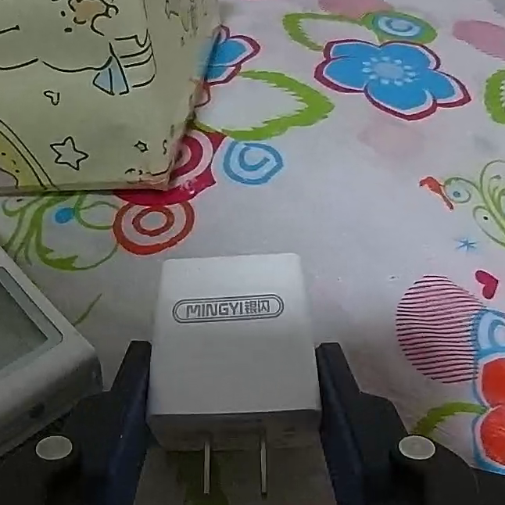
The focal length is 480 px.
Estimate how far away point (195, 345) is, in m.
0.110
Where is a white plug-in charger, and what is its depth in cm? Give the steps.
Pixel: (235, 381)
Opposite edges: (150, 378), (316, 370)
Apparent span = √((316 - 150)² + (378 - 370)²) = 166 px
Actual span ≈ 3.7 cm
Depth = focal length · actual span / apparent span = 480 · 3.7 / 166 = 10.7 cm
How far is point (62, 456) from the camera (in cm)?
7.4
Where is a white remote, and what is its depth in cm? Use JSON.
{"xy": [1, 356], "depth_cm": 11.6}
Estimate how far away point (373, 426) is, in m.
0.083
